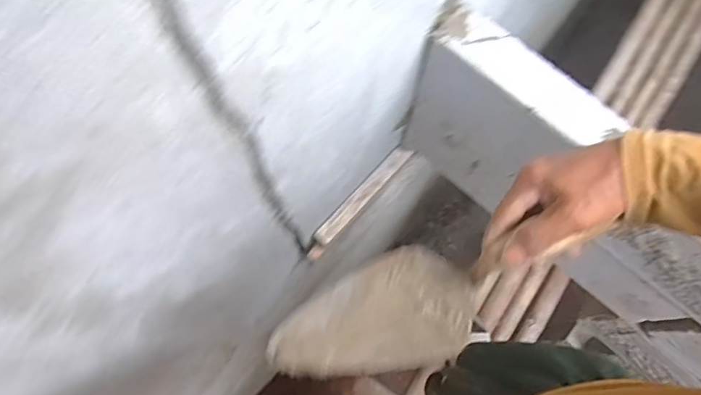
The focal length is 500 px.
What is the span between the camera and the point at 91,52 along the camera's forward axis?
284mm

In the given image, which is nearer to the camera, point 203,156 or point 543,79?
point 203,156

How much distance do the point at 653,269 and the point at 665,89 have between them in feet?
2.712

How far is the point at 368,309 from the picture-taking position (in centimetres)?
39.5

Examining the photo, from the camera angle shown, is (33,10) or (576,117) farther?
(576,117)

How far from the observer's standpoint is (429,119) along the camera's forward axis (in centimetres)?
93.9

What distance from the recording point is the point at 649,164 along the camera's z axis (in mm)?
329

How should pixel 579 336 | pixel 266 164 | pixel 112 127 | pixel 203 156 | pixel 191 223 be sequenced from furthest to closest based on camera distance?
pixel 579 336 → pixel 266 164 → pixel 191 223 → pixel 203 156 → pixel 112 127

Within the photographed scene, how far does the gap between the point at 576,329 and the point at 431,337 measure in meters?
1.153

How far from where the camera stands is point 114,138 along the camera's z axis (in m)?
0.343

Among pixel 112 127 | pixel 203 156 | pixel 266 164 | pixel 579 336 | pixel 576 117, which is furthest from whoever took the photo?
pixel 579 336

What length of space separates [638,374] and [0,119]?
4.174ft

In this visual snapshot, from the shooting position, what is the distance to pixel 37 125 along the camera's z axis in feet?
0.947

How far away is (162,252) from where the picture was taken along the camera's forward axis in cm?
52.7

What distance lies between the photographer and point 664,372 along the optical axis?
1.017m

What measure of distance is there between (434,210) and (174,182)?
8.108 feet

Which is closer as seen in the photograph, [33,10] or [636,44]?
[33,10]

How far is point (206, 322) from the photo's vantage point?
2.867 feet

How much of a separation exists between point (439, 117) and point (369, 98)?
0.748 ft

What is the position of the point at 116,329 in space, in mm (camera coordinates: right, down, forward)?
(-265, 150, 576)

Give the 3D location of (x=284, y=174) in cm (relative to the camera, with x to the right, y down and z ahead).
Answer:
(-8.8, -3.1, 66.3)

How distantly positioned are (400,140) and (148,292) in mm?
631

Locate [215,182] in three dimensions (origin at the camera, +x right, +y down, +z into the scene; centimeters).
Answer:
(-13.9, -1.6, 52.0)
